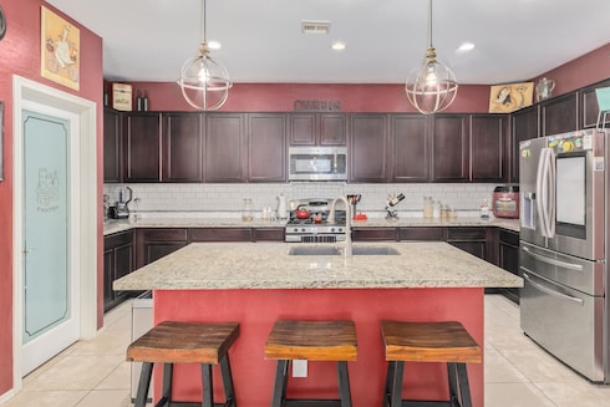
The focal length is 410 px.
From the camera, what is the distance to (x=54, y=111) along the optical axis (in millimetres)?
3381

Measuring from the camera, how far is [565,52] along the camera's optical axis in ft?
12.7

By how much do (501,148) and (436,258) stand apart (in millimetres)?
3307

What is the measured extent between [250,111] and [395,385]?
4065 millimetres

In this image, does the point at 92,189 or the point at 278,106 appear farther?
the point at 278,106

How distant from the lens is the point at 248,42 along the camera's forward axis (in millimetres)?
3792

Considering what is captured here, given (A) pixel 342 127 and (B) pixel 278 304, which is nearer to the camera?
(B) pixel 278 304

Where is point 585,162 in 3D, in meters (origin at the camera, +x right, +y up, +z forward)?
(1.94, 0.28, 2.70)

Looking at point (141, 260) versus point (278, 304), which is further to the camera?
point (141, 260)

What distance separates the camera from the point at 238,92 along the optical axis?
5.32 m

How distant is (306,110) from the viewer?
5.18 m

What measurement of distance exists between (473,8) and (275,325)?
8.66 feet

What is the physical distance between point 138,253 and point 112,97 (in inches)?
77.5

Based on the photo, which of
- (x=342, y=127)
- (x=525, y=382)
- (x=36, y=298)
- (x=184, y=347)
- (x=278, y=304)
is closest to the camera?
(x=184, y=347)

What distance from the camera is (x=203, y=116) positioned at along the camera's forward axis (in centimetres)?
513

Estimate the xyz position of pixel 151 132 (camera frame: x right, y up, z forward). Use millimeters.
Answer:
(-1905, 891, 5160)

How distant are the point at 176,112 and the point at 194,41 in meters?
1.49

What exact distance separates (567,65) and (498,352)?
3101mm

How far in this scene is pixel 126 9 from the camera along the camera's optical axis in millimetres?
3103

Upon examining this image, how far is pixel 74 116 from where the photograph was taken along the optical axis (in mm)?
3598

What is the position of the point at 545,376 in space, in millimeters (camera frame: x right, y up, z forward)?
(1715, -1227, 2871)

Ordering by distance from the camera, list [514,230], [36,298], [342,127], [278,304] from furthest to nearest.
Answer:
[342,127], [514,230], [36,298], [278,304]

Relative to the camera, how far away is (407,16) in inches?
123
